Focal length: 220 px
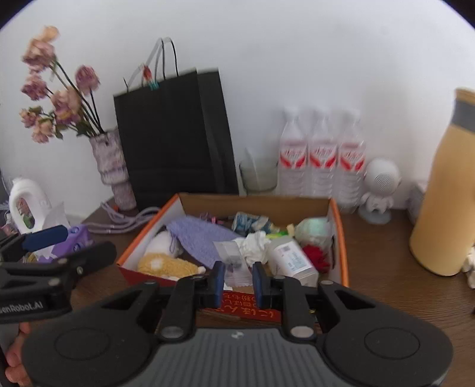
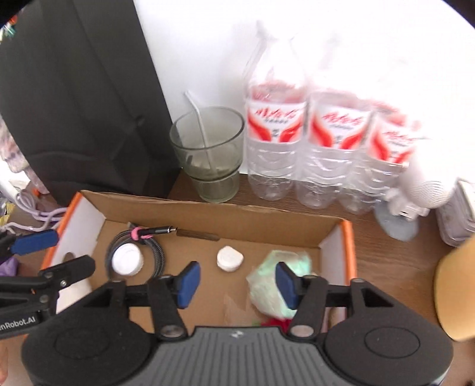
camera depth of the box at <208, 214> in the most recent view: 22.7 cm
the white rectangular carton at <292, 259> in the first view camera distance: 28.2 cm
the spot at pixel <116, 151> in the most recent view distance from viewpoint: 19.0 cm
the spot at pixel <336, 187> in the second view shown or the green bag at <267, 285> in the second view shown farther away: The spot at pixel <336, 187> in the second view shown
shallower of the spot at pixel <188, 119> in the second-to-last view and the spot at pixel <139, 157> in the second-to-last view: The spot at pixel <188, 119> in the second-to-last view
